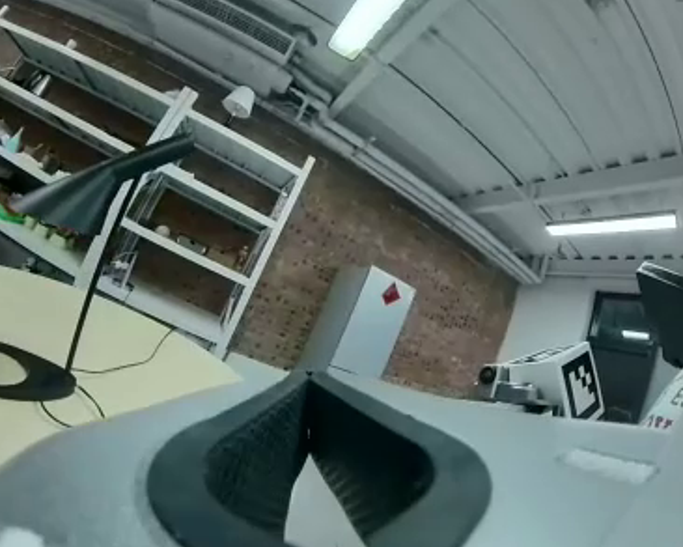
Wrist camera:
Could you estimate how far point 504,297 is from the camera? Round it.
Close to 3.9 m.

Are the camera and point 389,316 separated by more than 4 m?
No.

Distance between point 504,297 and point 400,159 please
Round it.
2.5 m

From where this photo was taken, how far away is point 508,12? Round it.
It's about 1.1 m away.

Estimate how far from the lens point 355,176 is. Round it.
That's 2.8 m.

